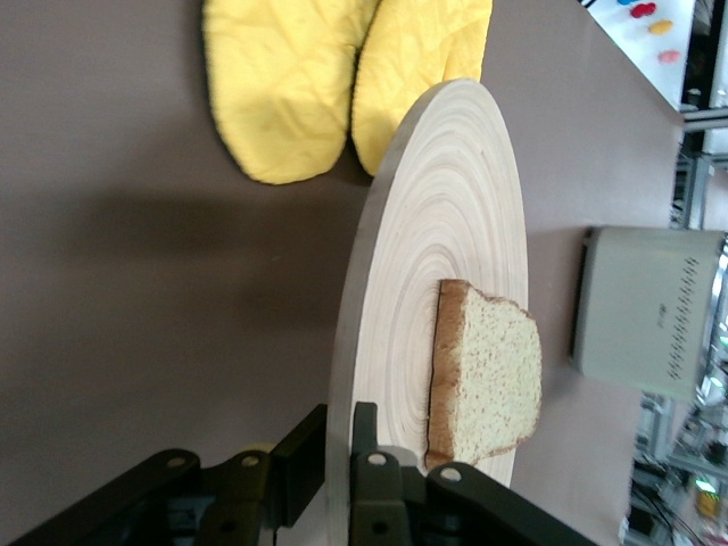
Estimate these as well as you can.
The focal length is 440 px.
Give me the depth of the spot at (180, 175). Measure in millimeters.
Close to 221 millimetres.
Where along the depth axis is the spot at (52, 93), counting from the camera (millimeters)?
I'd estimate 179 millimetres.
What is the distance between the plate @ (421, 262) and the spot at (582, 54), measured point to point (millimeters)?
About 540 millimetres.
how far behind the spot at (317, 124), depth-wise, is the spot at (582, 54) (millimeters)?
Roughly 339 millimetres.
